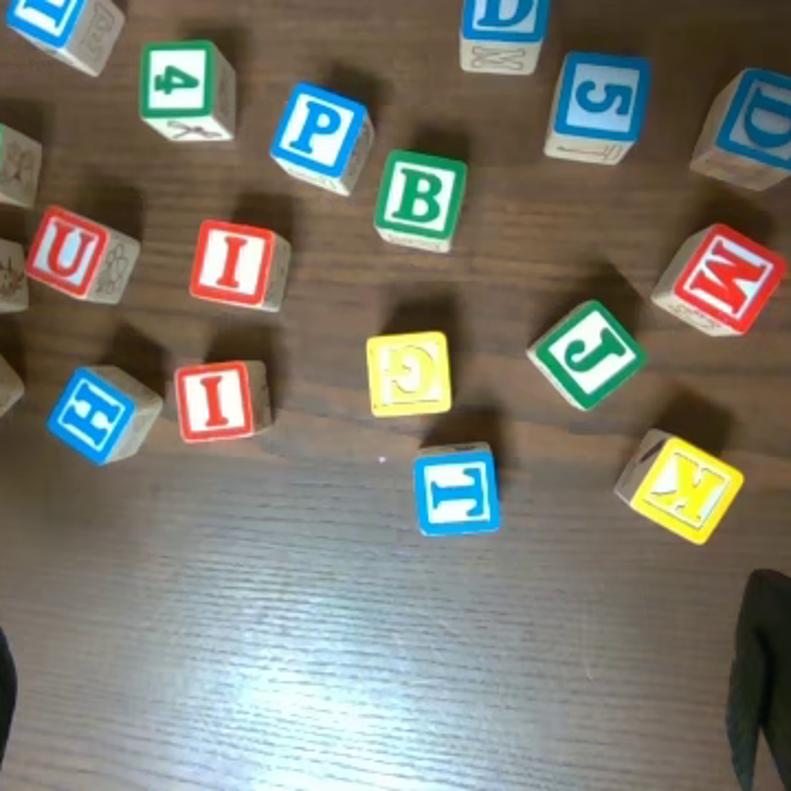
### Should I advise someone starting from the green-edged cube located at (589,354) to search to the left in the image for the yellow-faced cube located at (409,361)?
yes

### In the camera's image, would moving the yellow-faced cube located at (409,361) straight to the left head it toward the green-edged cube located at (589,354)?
no

